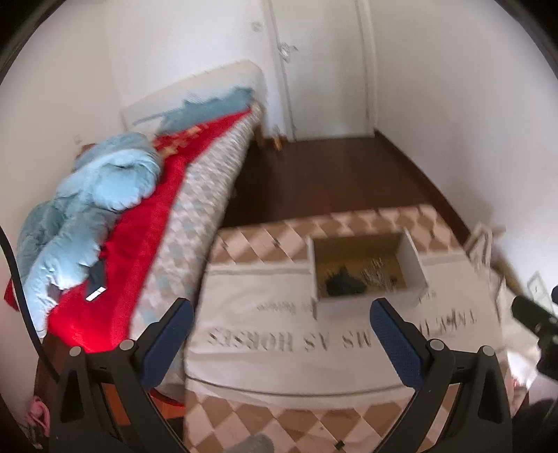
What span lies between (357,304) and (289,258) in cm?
17.9

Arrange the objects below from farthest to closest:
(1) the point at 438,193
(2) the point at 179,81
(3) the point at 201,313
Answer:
(2) the point at 179,81 > (1) the point at 438,193 > (3) the point at 201,313

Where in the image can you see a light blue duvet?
[87, 209]

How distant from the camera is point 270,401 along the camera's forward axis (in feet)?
0.79

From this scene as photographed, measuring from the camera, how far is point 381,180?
4.499ft

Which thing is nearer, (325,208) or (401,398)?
(401,398)

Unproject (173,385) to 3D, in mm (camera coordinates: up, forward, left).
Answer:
(-302, 315, 215)

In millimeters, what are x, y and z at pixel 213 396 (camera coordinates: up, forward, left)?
(-245, 249, 102)

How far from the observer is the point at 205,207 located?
0.62 m

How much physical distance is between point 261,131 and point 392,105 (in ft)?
4.25

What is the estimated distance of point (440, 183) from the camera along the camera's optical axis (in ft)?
3.45

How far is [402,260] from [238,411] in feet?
1.24

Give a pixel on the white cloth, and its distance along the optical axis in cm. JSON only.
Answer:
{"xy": [279, 369], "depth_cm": 27.6}

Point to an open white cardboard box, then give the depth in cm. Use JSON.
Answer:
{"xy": [417, 265], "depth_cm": 29.4}

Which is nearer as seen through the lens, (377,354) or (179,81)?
(377,354)

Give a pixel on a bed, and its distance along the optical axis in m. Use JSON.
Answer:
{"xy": [146, 223], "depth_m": 0.513}

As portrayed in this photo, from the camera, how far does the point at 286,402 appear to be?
0.24 m

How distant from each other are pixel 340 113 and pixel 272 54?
2.961 ft

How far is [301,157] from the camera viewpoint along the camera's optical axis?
70.10 inches

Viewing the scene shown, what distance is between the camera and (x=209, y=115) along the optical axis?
148.1 cm

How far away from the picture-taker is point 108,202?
535mm
